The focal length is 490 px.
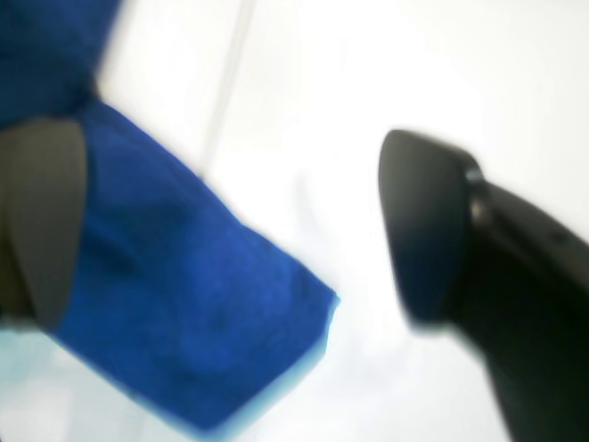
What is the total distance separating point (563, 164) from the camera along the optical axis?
0.205 meters

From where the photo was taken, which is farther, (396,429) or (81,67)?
(396,429)

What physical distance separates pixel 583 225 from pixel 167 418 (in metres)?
0.181

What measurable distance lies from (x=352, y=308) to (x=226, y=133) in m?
0.083

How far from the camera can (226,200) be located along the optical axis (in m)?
0.173

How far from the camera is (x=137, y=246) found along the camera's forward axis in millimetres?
165

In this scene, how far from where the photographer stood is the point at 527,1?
7.39 inches

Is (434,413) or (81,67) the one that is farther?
(434,413)

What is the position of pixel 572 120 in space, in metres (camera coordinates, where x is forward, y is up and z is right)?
(0.202, 0.039, 0.106)

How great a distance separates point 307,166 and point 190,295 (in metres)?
0.063

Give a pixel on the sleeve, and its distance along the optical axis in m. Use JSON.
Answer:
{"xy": [189, 312], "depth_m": 0.178}

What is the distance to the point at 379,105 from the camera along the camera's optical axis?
0.594 ft

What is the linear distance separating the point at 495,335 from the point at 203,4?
0.440 ft

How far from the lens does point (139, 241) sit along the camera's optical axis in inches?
6.47

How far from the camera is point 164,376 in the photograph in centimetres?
18.2

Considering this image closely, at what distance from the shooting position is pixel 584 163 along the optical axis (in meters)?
0.208

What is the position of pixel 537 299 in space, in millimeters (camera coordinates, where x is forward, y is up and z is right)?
(67, -10, 30)
